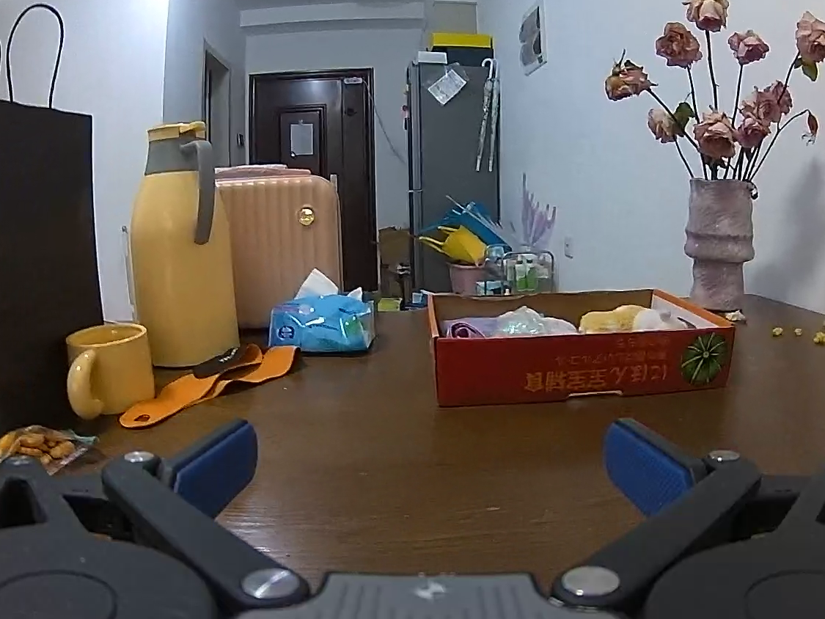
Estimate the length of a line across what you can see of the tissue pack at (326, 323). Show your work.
Physical size: about 13.2 cm
Edges: (270, 325), (372, 323)
Apparent size = sqrt((372 - 270)^2 + (325 - 323)^2) = 102 px
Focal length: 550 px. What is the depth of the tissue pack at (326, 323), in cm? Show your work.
Depth = focal length * physical size / apparent size = 550 * 13.2 / 102 = 71.2 cm
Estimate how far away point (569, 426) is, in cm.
46.1
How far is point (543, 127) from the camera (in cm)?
244.9
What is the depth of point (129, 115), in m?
2.54
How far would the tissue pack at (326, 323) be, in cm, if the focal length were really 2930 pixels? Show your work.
Depth = focal length * physical size / apparent size = 2930 * 13.2 / 102 = 379.2 cm
